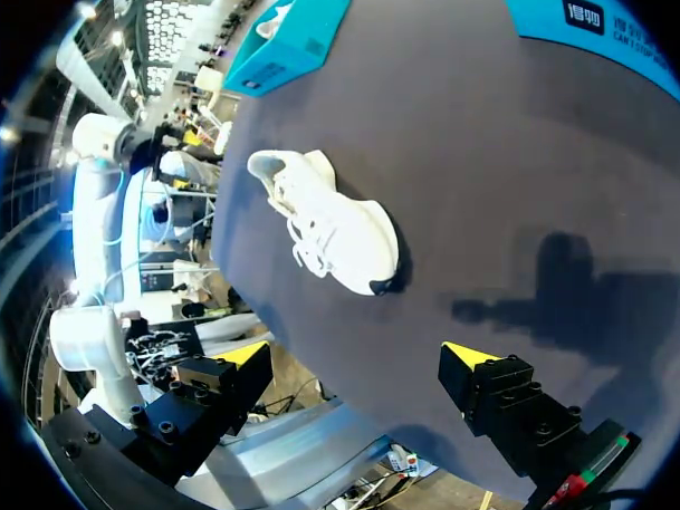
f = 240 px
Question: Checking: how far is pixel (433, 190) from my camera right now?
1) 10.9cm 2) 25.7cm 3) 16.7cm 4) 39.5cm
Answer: 2) 25.7cm

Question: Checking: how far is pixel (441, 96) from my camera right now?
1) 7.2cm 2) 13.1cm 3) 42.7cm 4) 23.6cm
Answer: 4) 23.6cm

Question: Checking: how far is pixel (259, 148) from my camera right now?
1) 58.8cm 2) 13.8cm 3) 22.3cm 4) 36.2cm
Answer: 1) 58.8cm

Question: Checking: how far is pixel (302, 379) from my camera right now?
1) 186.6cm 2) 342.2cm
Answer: 1) 186.6cm

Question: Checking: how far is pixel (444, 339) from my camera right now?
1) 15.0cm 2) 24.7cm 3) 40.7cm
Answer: 2) 24.7cm

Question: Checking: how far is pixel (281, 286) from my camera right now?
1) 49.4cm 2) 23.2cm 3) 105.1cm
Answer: 1) 49.4cm

